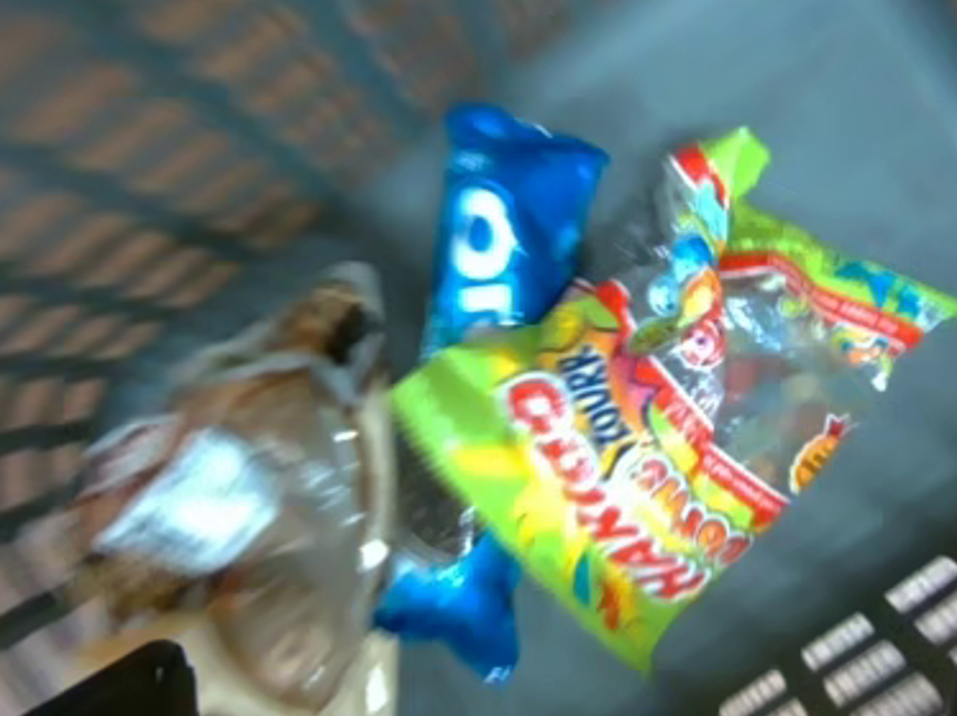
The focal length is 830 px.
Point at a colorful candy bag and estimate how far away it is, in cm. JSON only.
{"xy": [633, 456], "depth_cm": 26.8}
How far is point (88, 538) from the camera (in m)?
0.259
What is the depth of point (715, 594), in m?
0.318
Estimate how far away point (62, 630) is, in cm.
26.2
